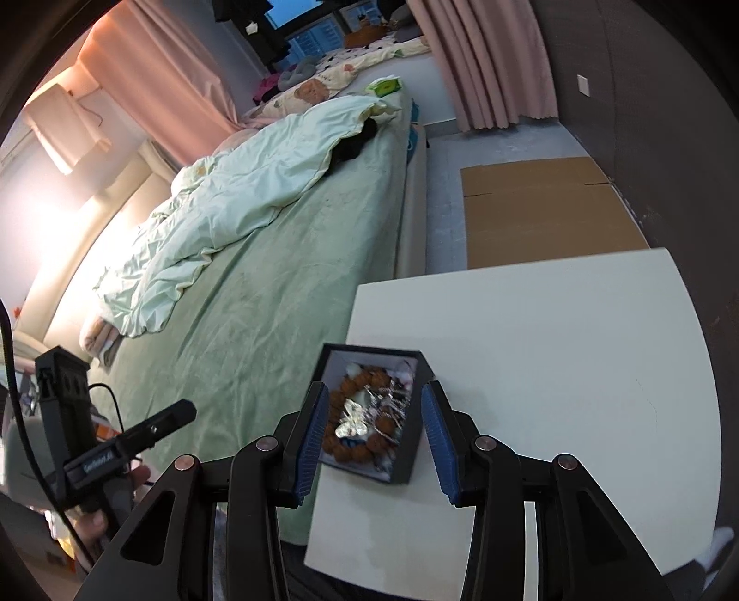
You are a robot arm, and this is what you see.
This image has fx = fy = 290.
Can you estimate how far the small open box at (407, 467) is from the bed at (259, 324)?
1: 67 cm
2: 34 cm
2

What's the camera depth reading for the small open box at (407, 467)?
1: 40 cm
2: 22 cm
2

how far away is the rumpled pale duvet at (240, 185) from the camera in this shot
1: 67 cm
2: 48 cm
1

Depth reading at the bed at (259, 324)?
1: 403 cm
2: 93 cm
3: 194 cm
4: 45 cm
4

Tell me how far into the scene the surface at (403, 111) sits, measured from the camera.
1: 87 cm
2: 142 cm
1

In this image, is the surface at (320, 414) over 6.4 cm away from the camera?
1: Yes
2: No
1

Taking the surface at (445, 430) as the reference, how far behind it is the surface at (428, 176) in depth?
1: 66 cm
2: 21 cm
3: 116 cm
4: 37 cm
3

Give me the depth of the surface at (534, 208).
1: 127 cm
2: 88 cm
2

